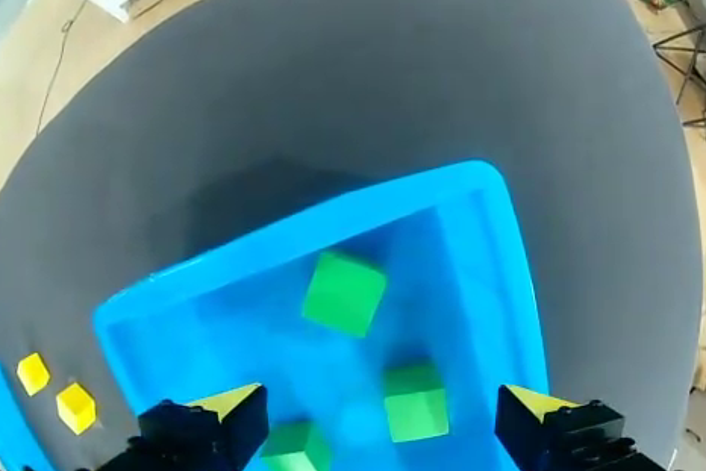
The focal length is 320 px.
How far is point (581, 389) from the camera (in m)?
0.189
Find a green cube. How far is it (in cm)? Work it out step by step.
Position in the image: (344, 294)
Endpoints: (331, 328), (357, 260)
Span in the image = sqrt((357 - 331)^2 + (328 - 260)^2) = 73 px
True span: about 3.1 cm
Depth = focal length * true span / span in the image = 320 * 3.1 / 73 = 13.6 cm
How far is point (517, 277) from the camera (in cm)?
9.4
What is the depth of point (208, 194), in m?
0.153
